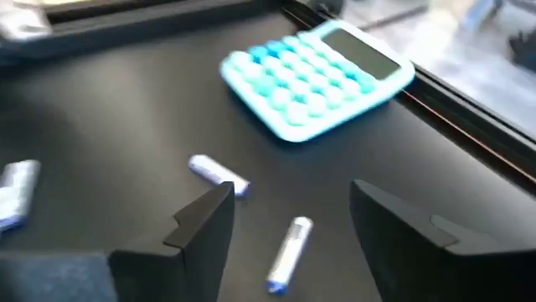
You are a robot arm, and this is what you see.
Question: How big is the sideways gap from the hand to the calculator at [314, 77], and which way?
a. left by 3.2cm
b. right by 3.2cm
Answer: b

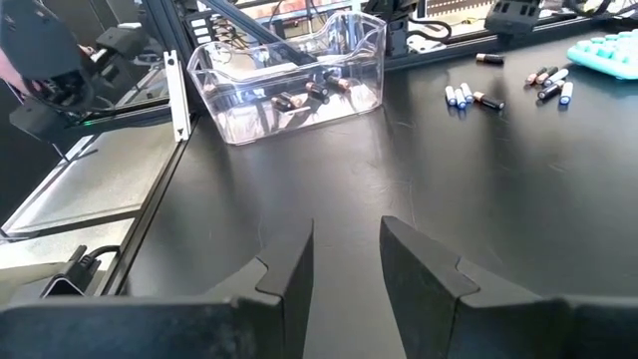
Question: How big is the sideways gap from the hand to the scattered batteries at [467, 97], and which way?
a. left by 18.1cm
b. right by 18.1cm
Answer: b

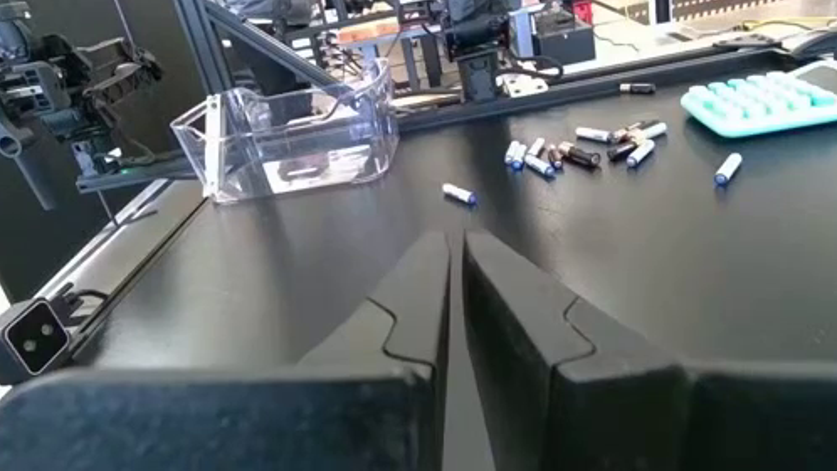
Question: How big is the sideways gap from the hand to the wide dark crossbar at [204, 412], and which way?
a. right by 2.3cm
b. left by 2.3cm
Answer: b

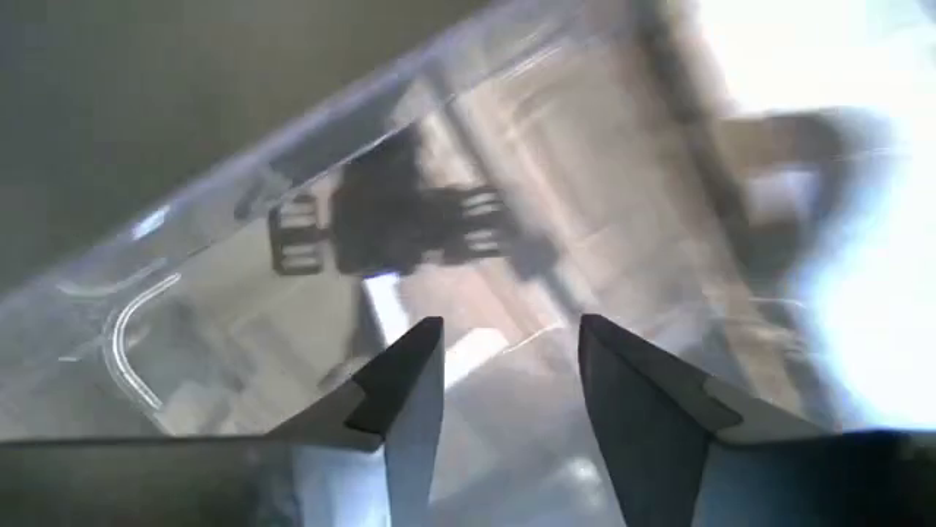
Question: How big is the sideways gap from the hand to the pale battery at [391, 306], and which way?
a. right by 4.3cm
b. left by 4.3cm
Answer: b

